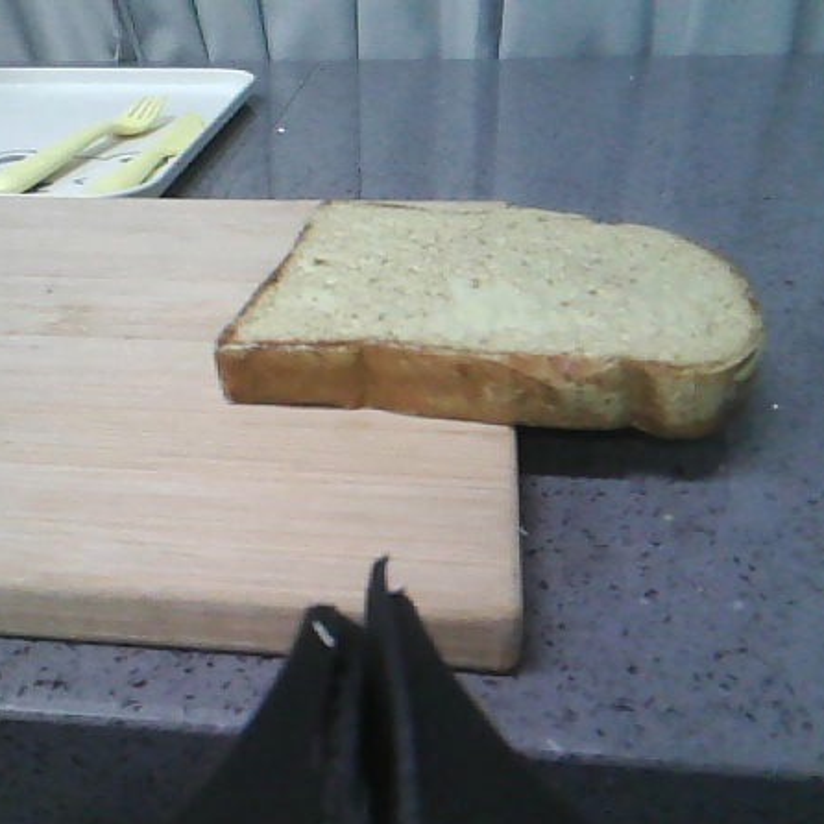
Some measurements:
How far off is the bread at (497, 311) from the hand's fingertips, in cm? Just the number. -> 15.8
